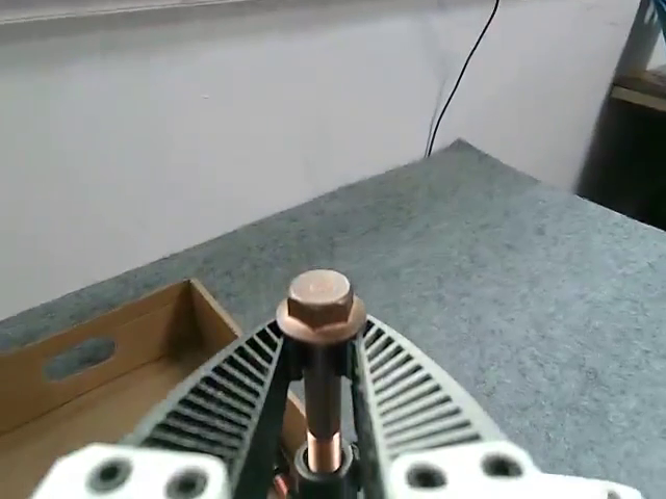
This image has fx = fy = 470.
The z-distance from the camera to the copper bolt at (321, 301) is 11 centimetres.
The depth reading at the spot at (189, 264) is 50 centimetres.
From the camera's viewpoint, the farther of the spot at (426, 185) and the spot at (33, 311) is the spot at (426, 185).
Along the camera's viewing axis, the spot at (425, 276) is 49 centimetres out.
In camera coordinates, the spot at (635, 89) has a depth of 90 centimetres.
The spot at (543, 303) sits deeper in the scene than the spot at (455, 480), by 39 centimetres.
